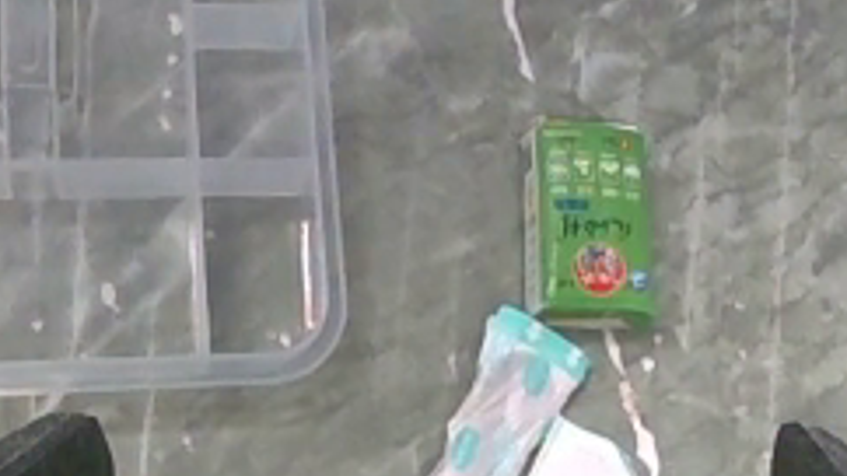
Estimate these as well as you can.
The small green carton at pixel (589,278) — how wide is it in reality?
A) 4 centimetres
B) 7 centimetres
A) 4 centimetres
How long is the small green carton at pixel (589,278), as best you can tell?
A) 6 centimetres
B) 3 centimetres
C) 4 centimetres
A) 6 centimetres
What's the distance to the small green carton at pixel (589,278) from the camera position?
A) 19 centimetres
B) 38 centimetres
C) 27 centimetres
B) 38 centimetres
